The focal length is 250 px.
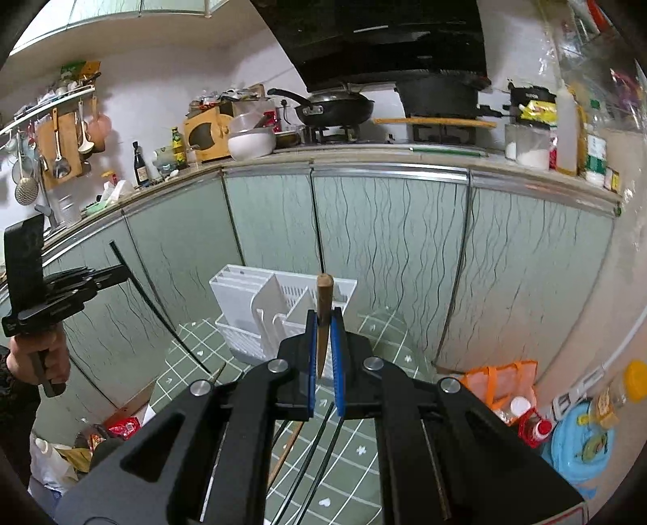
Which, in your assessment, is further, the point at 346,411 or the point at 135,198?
the point at 135,198

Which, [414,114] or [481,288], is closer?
[481,288]

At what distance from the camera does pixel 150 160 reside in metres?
1.086

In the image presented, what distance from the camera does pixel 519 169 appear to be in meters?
0.395

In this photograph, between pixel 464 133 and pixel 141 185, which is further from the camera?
pixel 141 185

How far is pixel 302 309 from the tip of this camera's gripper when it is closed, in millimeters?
253

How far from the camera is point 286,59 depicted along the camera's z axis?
3.620ft

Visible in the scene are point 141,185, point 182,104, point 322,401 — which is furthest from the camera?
point 182,104

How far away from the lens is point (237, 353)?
44.1 cm

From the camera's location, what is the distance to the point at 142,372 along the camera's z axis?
0.739 metres

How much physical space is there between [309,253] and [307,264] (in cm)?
5.0

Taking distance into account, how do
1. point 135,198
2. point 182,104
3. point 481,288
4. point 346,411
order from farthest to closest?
point 182,104
point 135,198
point 481,288
point 346,411

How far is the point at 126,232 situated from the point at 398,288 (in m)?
0.919

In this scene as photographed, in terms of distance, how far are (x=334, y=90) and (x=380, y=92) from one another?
243 millimetres

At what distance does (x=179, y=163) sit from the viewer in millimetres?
1185

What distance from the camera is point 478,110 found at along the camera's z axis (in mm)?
551

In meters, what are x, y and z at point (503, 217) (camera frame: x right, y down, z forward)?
(0.422, -0.093, 0.457)

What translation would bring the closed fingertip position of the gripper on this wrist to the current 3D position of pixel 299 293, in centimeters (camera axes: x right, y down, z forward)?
(-3.7, 2.2, 27.6)

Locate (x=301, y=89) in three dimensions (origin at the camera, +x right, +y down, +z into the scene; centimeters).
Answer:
(-11.0, -94.5, 116.4)

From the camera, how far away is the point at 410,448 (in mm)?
45

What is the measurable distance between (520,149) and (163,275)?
1.208m

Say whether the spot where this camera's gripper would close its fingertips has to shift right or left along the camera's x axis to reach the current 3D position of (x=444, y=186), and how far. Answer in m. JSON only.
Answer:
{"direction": "right", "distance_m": 0.292}

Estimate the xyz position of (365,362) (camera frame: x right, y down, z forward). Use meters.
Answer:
(0.016, 0.037, 0.082)

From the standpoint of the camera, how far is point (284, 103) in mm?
1255

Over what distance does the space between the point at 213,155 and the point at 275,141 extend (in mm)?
484

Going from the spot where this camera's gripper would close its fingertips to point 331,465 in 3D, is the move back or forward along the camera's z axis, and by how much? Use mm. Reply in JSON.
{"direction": "forward", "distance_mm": 139}

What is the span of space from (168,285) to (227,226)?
14.53 inches
